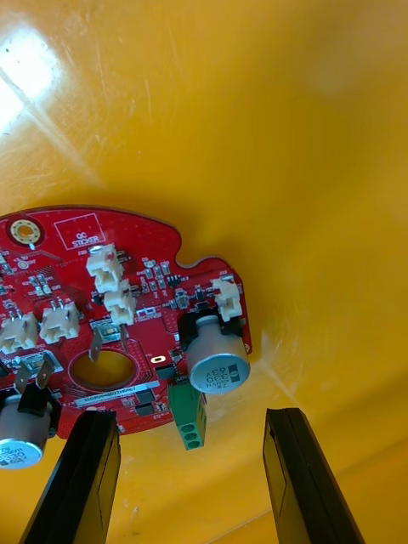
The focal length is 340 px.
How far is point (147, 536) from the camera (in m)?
0.158
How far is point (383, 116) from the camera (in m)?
0.086
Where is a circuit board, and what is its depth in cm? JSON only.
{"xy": [42, 263], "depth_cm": 8.5}
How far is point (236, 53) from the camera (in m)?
0.077
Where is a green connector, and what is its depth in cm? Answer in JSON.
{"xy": [187, 406], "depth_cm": 10.4}
